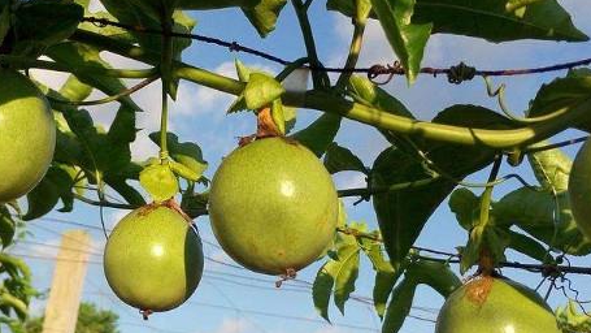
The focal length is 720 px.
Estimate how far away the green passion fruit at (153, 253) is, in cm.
42.2
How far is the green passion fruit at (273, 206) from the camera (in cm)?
34.2
